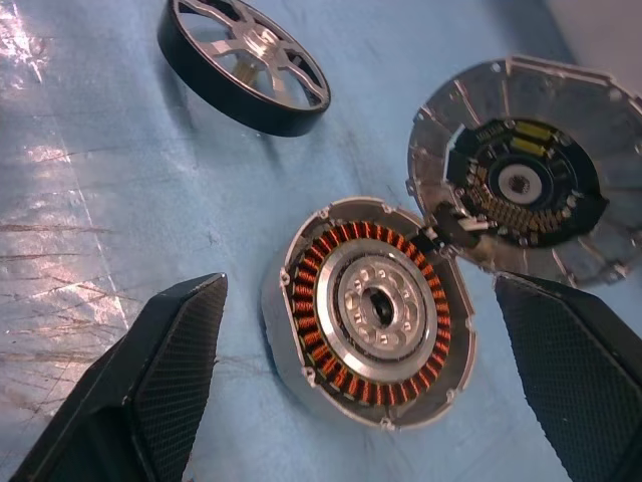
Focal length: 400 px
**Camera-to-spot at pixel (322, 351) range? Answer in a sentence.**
In this image, the depth of the spot at pixel (322, 351) is roughly 15.3 cm.

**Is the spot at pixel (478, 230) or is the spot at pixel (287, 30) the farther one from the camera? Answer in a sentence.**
For the spot at pixel (478, 230) versus the spot at pixel (287, 30), the deeper object is the spot at pixel (287, 30).

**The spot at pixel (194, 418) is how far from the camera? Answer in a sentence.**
From the look of it, the spot at pixel (194, 418) is 8.0 cm from the camera.

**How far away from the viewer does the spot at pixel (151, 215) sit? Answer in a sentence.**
From the lens, the spot at pixel (151, 215) is about 16.5 cm away.

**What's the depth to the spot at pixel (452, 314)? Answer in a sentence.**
From where the picture was taken, the spot at pixel (452, 314) is about 19.1 cm away.

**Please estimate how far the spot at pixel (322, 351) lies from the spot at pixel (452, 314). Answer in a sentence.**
The spot at pixel (322, 351) and the spot at pixel (452, 314) are 7.5 cm apart.

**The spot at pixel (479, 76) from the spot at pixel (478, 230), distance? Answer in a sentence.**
The vector from the spot at pixel (479, 76) to the spot at pixel (478, 230) has a length of 6.7 cm.

